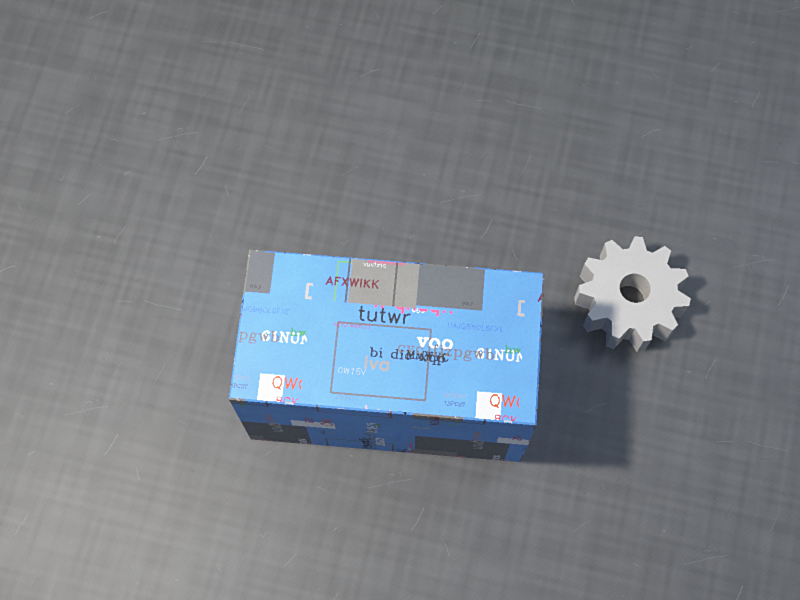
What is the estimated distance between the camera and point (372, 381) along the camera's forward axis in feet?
1.719

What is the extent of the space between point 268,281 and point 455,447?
11.7 centimetres

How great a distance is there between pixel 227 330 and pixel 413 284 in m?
0.120

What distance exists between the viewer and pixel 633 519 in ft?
1.912

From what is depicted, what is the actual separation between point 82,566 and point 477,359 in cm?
21.1

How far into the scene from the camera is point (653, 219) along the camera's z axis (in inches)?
24.86

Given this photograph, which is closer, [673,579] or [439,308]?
[439,308]

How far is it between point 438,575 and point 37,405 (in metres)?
0.209

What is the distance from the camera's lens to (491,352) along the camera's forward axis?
52.8cm

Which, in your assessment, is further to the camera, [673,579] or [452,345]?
[673,579]

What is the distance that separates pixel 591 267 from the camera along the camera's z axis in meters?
0.604

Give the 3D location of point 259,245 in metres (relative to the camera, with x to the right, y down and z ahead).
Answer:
(-0.071, -0.027, 0.628)

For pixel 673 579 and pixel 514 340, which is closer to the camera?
pixel 514 340

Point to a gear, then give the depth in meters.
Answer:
(639, 276), 0.605 meters

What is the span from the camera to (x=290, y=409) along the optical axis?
53.0 centimetres

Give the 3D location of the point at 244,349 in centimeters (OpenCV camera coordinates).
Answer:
(-6.6, 2.1, 52.9)

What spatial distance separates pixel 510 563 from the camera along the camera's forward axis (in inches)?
22.70

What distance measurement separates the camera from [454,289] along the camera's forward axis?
53.7 centimetres
